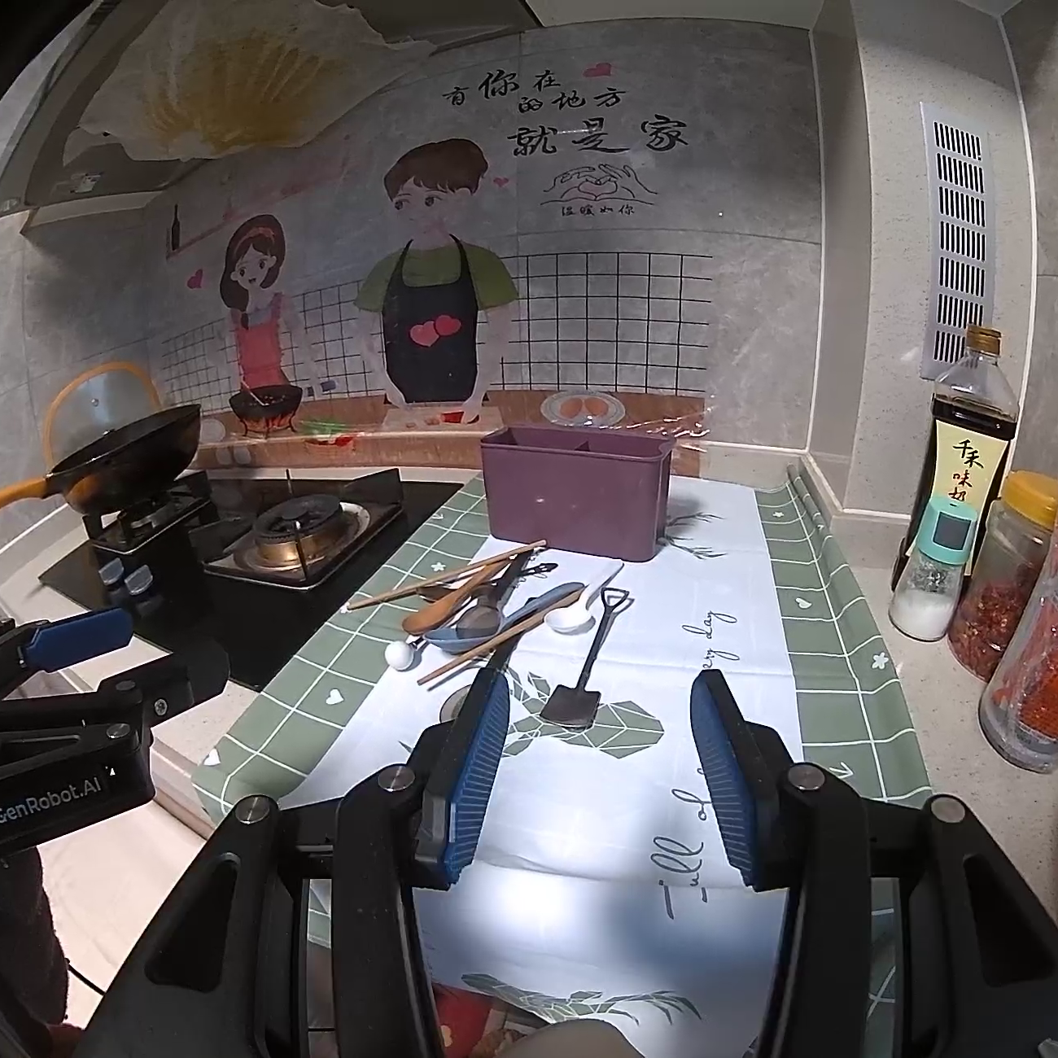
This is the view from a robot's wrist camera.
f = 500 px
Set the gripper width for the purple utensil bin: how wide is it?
7.3 inches
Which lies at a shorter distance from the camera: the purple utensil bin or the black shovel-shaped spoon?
the black shovel-shaped spoon
